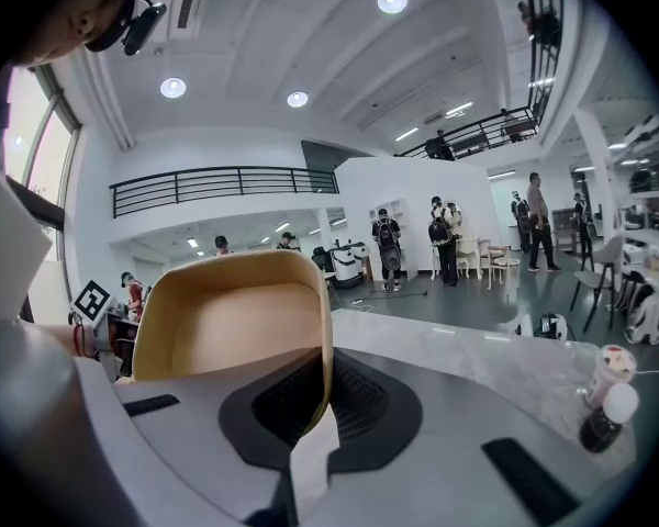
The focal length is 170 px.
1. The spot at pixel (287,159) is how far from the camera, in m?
About 4.4 m
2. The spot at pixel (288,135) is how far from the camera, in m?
About 4.4 m
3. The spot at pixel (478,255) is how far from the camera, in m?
About 2.5 m
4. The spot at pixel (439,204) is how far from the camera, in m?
About 2.8 m
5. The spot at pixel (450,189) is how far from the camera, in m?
About 3.0 m
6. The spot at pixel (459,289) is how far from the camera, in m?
About 2.4 m
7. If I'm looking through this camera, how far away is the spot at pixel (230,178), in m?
About 3.5 m
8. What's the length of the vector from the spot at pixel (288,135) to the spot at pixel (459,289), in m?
About 6.0 m
